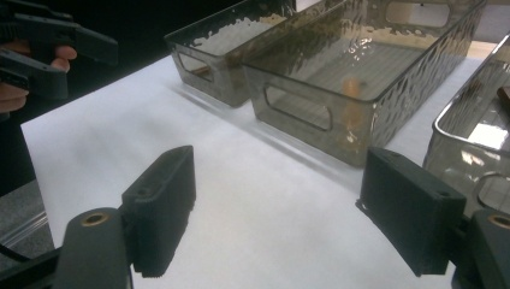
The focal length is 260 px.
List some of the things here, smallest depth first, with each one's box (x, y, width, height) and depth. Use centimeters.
1. translucent gray plastic basket: [423, 36, 87, 180], 14.8 cm
2. translucent gray plastic basket: [244, 0, 241, 166], 32.0 cm

